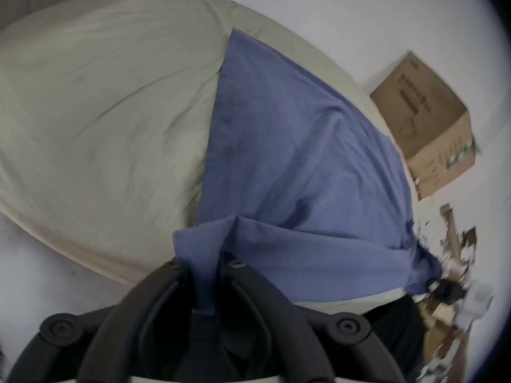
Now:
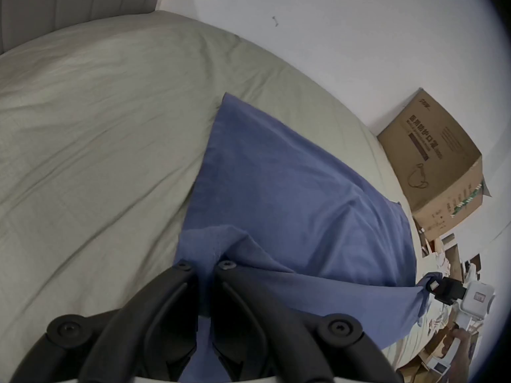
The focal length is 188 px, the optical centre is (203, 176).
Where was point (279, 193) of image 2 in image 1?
[283, 85]
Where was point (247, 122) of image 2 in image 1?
[252, 47]
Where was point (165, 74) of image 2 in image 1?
[184, 18]
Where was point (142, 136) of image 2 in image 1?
[180, 44]
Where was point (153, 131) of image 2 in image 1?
[186, 42]
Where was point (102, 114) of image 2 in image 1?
[146, 33]
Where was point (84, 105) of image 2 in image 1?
[129, 29]
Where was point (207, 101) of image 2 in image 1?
[219, 34]
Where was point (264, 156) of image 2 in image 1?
[268, 66]
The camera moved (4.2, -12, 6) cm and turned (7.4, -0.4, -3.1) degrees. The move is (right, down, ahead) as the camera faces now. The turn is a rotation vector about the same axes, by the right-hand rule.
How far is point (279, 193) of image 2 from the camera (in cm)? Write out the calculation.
In image 1: (283, 85)
Lens distortion: too large to triangulate
Estimated depth ≈ 20.8 cm
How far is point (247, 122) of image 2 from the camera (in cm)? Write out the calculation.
In image 1: (252, 47)
Lens distortion: too large to triangulate
Estimated depth ≈ 26.0 cm
